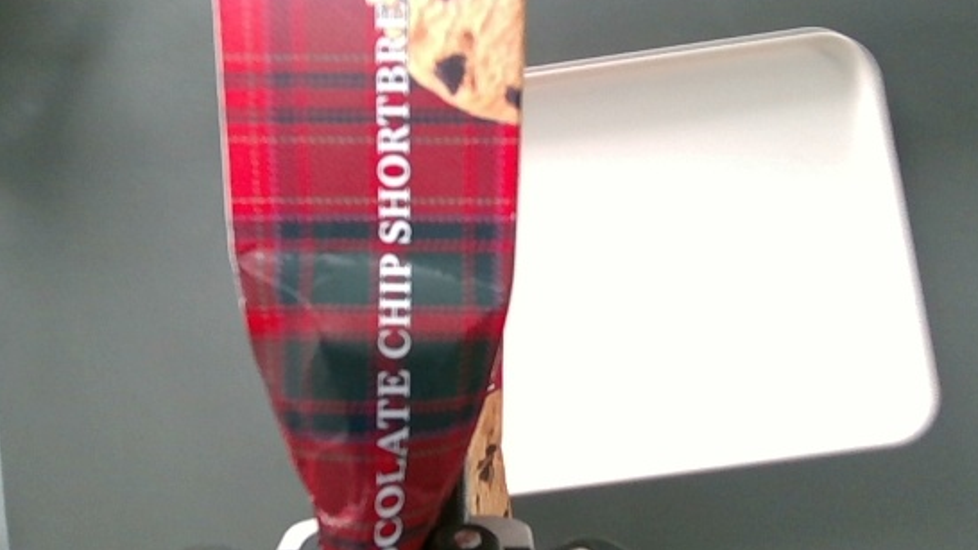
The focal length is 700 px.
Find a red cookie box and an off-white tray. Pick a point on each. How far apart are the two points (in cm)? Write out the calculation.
Red cookie box: at (377, 266), depth ≈ 8.0 cm
Off-white tray: at (728, 266), depth ≈ 48.3 cm
Difference across the image ≈ 19.5 cm
Depth difference = 48.3 − 8.0 = 40.3 cm
Straight-line distance = √(difference across the image² + depth difference²) = √(19.5² + 40.3²) = 44.8 cm
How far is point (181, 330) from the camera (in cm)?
49.4
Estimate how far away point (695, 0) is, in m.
0.49
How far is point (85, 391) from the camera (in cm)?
49.2
